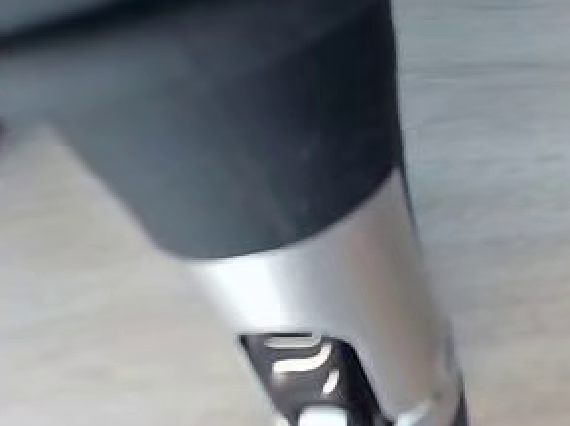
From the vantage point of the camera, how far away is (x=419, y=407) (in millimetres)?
80

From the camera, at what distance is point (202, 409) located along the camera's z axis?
0.091m

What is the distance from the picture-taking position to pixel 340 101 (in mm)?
56

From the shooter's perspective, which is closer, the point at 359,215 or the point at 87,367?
the point at 359,215

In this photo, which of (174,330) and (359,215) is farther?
(174,330)

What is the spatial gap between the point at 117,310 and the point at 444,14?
6.8 centimetres

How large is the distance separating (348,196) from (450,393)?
38 mm

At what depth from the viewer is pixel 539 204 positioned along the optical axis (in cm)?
9.8

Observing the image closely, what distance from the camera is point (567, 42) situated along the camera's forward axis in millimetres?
100

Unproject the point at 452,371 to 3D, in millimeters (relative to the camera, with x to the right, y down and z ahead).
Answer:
(24, 22, 84)

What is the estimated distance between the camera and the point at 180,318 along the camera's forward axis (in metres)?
0.091

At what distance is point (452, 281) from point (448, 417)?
0.020m

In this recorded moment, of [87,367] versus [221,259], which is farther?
[87,367]

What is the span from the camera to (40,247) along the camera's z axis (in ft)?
0.287

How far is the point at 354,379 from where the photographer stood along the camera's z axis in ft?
0.246

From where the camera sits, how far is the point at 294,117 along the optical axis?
0.179 feet

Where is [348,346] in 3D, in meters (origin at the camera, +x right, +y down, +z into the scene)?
(0.008, 0.016, 0.072)

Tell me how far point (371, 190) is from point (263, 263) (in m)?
0.014

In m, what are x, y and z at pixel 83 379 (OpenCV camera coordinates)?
(-0.027, 0.022, 0.090)

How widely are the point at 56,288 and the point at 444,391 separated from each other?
55 millimetres
